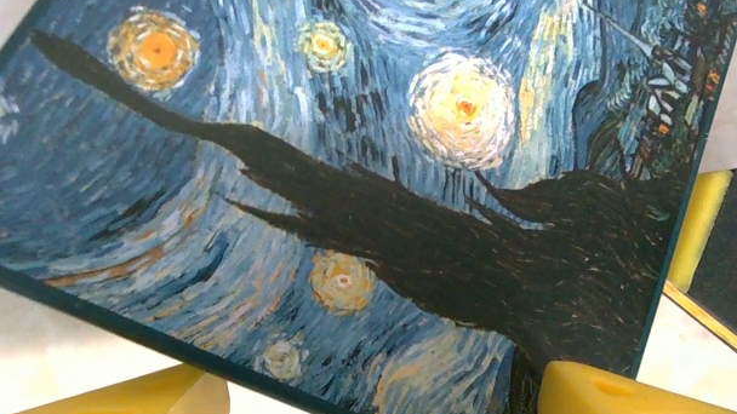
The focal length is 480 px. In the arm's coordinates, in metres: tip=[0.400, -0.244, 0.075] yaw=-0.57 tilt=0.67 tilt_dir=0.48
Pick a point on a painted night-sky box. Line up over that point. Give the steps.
Painted night-sky box: pixel (365, 166)
Going straight down, the gripper lands at: (383, 387)
Offset right in the image: about -0.008 m
Offset up in the image: about 0.041 m
Image right, in the arm's axes = (cos(yaw), sin(yaw)) = (cos(-0.57), sin(-0.57)) = (0.842, -0.540)
Image up, in the arm's axes = (-sin(yaw), cos(yaw)) = (0.540, 0.842)
Move = offset right * image right + offset up * image up = -0.008 * (0.842, -0.540) + 0.041 * (0.540, 0.842) = (0.015, 0.039) m
Target = tip + move = (0.400, -0.244) + (0.015, 0.039) = (0.415, -0.205) m
Distance to move = sqrt(0.015^2 + 0.039^2) = 0.042 m
Lined up to begin with (within 0.02 m)? 0.042 >= 0.02, so no
